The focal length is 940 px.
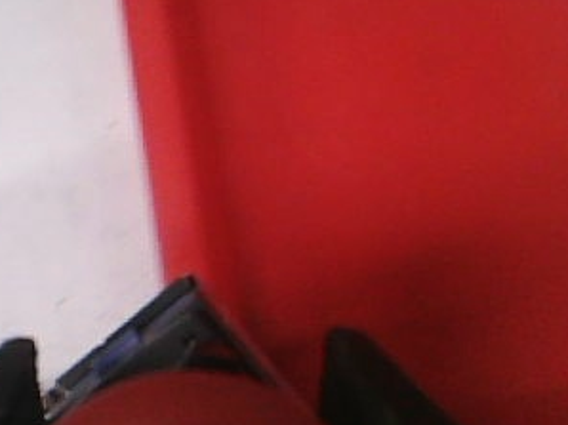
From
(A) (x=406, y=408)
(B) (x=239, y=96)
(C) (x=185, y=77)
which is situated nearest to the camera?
(A) (x=406, y=408)

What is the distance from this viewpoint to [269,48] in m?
0.303

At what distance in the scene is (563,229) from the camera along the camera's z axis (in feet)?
0.985

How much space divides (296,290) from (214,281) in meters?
0.034

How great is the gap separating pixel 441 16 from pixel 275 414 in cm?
23.9

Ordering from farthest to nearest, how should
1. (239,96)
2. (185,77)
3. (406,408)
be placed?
(239,96)
(185,77)
(406,408)

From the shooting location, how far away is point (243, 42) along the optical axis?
11.91 inches

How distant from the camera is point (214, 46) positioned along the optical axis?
30.1cm

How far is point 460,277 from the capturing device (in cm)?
29.5

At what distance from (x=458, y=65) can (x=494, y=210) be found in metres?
0.048

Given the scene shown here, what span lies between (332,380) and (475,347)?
0.632ft

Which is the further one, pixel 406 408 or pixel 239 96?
pixel 239 96

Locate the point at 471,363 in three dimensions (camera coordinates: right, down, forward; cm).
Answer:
(5.5, 4.4, 29.1)

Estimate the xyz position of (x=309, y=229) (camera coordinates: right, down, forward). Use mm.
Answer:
(8, 5, 294)

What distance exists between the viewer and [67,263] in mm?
288

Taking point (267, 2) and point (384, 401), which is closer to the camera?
point (384, 401)

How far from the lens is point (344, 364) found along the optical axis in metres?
0.105

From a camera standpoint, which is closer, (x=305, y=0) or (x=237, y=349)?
(x=237, y=349)

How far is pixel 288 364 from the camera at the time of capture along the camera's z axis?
0.287m

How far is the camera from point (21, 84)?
0.297 metres

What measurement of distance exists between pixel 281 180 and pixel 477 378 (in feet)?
0.270

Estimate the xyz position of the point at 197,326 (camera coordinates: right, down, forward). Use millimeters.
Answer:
(-10, 13, 111)

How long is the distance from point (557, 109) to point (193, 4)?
120 mm
